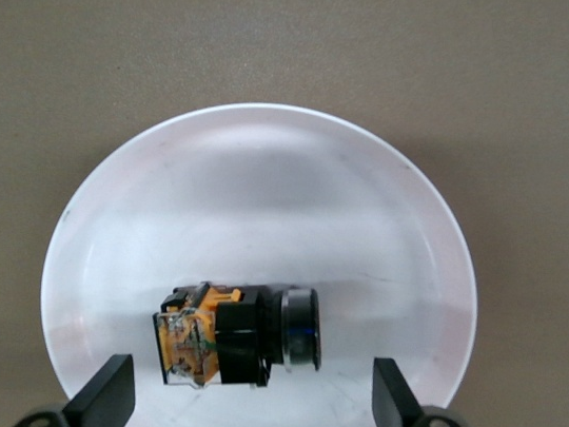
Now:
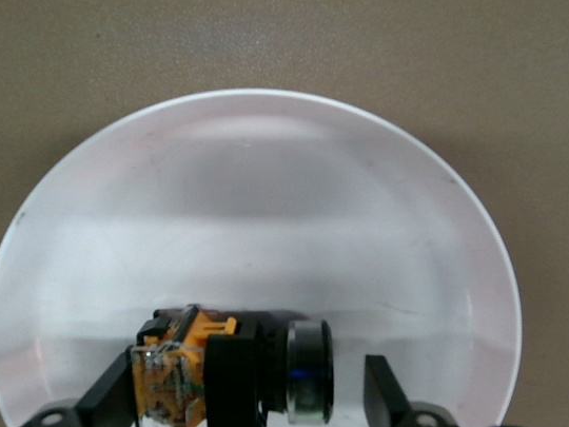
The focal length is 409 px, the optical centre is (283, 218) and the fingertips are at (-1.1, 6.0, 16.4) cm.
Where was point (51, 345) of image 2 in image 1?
[92, 321]
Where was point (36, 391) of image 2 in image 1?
[82, 358]
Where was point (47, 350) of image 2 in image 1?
[90, 325]
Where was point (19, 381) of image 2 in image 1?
[69, 351]
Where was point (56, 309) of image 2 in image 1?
[95, 291]
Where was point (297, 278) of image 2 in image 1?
[290, 256]
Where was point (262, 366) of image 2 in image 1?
[262, 326]
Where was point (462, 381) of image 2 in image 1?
[432, 337]
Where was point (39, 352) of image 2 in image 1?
[83, 327]
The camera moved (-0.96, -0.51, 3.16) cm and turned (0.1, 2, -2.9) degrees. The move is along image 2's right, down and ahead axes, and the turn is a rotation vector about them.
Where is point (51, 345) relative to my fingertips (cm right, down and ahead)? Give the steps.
Match in image 1: (92, 321)
Lens distortion: small
Corrected for the turn = (92, 321) rotated by (-0.1, -2, 2.9) degrees = (69, 313)
Disparity in y = 313 - 345 = -32 px
Pixels from centre = 313 - 218 = 95 px
Depth = (focal length * move down - pixels from centre * move ahead) / disparity = (409 * (-0.51) - 95 * 3.16) / (-32) = (-208.59 - 300.2) / (-32) = -508.79 / (-32) = 15.9 cm
Right of the camera: about -9.2 cm
Down from the camera: about 5.0 cm
From the fingertips = (right, down, depth) - fingertips = (-9.2, 5.0, 15.9) - (-1.1, 6.0, 16.4) = (-8.1, -1.0, -0.5) cm
Between the fingers? no
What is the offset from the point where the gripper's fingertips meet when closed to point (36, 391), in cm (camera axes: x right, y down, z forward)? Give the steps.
Match in image 1: (82, 358)
Lens distortion: small
Corrected for the turn = (82, 358) rotated by (-0.1, -2, 2.9) degrees = (57, 350)
Disparity in y = 350 - 391 = -41 px
Pixels from centre = 350 - 218 = 132 px
Depth = (focal length * move down - pixels from centre * move ahead) / disparity = (409 * (-0.51) - 132 * 3.16) / (-41) = (-208.59 - 417.12) / (-41) = -625.71 / (-41) = 15.3 cm
Right of the camera: about -9.4 cm
Down from the camera: about 6.5 cm
From the fingertips = (right, down, depth) - fingertips = (-9.4, 6.5, 15.3) - (-1.1, 6.0, 16.4) = (-8.3, 0.5, -1.1) cm
Between the fingers? no
